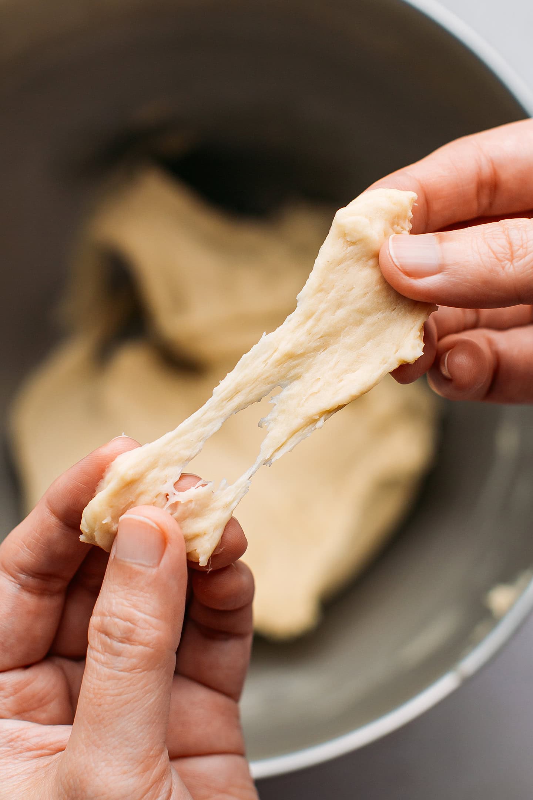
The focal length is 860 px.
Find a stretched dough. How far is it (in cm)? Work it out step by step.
Position in the image: (292, 362)
Endpoints: (109, 547), (413, 195)
Size in pixels = √((413 - 109)² + (547 - 195)²) = 465 px
Real size ≈ 10.5 cm
Depth = focal length · real size / size in pixels = 860 · 10.5 / 465 = 19.4 cm
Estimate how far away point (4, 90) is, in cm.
27.9
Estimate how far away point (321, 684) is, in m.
0.287
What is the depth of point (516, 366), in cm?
26.5
